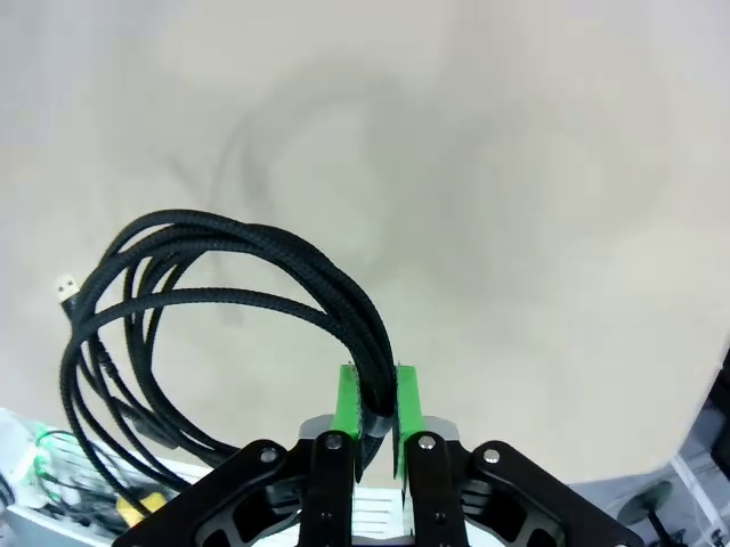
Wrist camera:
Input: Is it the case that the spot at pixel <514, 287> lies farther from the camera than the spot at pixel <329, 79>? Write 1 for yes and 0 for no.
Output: 1
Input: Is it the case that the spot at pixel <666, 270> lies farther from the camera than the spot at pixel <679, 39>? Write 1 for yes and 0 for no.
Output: 1
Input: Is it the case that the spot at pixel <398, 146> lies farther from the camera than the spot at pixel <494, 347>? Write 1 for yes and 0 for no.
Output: 0
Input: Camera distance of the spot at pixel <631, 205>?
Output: The spot at pixel <631, 205> sits about 250 millimetres away.
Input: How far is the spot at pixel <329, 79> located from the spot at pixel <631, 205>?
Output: About 221 millimetres.
